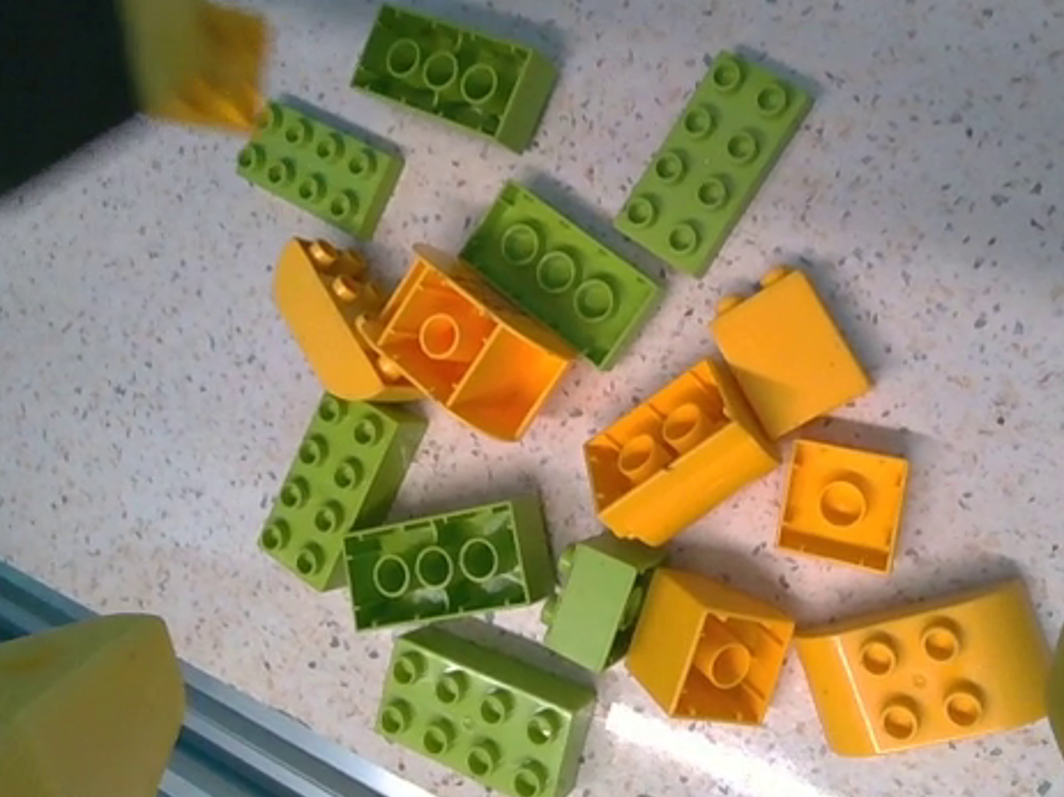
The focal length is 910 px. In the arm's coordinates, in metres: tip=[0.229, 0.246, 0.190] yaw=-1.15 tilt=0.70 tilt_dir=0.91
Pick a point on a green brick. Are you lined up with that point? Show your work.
Green brick: pixel (745, 114)
Spot straight below the gripper: (831, 531)
Gap right in the image ≈ -0.019 m
Gap up in the image ≈ 0.121 m
Image right, in the arm's axes = (cos(yaw), sin(yaw)) = (cos(-1.15), sin(-1.15)) = (0.408, -0.913)
Image up, in the arm's axes = (-sin(yaw), cos(yaw)) = (0.913, 0.408)
Move = gap right × image right + gap up × image up = -0.019 × (0.408, -0.913) + 0.121 × (0.913, 0.408) = (0.103, 0.067) m
Target = tip + move = (0.229, 0.246) + (0.103, 0.067) = (0.332, 0.313) m
Distance to move = √(0.103² + 0.067²) = 0.123 m
Lined up (within 0.02 m)? 0.123 ≥ 0.02, so no
